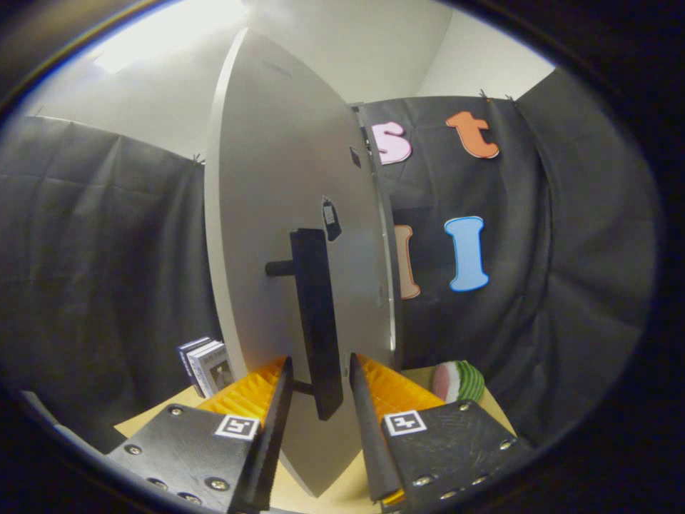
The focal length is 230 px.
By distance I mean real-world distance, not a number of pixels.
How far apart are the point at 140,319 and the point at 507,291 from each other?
4.977 feet

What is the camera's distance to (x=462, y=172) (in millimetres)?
772

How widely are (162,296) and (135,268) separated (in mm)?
192

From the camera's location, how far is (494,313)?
790 mm

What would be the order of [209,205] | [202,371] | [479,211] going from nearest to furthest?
[209,205], [202,371], [479,211]

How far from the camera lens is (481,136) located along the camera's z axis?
2.353 feet

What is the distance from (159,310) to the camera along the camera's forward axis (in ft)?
2.497

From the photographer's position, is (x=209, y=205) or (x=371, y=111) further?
(x=371, y=111)

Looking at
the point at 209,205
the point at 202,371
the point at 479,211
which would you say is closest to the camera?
the point at 209,205

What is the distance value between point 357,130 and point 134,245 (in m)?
0.983

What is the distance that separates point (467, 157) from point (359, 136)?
0.595 m

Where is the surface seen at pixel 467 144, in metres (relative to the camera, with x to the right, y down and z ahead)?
(0.513, -0.521, 0.744)

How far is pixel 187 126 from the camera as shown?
40.69 inches

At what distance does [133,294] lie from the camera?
663mm

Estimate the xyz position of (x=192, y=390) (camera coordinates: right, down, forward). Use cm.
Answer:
(-58.1, 60.4, 63.5)

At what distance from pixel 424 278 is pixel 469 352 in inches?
17.58

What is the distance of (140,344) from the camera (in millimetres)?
631

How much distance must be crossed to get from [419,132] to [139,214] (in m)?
1.263

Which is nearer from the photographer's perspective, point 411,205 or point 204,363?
point 204,363

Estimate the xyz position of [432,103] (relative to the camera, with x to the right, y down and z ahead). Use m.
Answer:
(0.412, -0.765, 0.749)

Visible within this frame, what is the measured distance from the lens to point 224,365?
0.652 metres

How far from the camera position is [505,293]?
0.772 metres
